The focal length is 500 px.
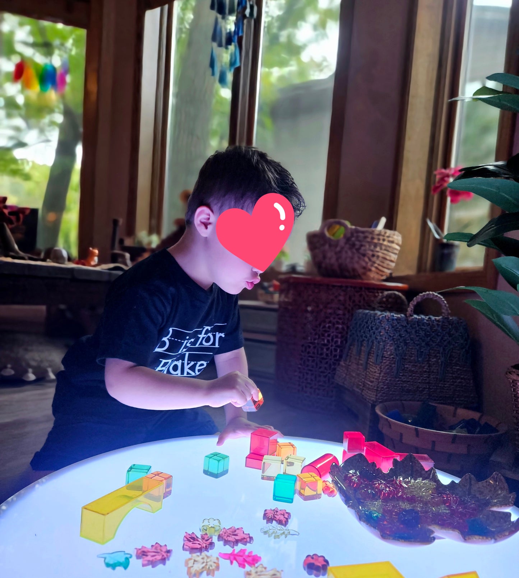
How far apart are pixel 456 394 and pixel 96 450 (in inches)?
40.2

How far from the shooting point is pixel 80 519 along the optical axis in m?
0.51

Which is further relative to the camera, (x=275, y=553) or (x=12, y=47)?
(x=12, y=47)

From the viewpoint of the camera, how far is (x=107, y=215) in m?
3.85

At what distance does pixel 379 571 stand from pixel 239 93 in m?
3.02

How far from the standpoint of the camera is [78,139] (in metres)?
3.96

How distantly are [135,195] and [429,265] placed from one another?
2.35 m

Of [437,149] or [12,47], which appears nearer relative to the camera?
[437,149]

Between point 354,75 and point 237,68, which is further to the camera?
point 237,68

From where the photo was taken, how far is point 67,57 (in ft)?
12.8

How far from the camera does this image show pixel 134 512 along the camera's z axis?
549 millimetres

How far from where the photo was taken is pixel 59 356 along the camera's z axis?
2236 millimetres

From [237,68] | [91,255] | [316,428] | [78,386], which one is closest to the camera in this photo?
[78,386]

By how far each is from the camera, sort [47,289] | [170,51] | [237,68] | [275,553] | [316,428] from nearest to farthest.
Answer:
[275,553] → [316,428] → [47,289] → [237,68] → [170,51]

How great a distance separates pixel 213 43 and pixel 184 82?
480mm

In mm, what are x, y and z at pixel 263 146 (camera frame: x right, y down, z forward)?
(26, -861, 3033)

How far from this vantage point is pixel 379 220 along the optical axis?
212cm

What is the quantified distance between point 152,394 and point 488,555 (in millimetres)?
476

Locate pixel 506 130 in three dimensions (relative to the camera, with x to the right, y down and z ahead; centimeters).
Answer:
(70, -45, 142)

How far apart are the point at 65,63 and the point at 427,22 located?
9.67ft

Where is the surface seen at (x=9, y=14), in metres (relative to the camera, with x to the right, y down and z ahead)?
(-1.90, -2.09, 3.81)

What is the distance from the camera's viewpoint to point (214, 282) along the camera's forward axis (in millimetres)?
905

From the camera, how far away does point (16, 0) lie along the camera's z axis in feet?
12.3
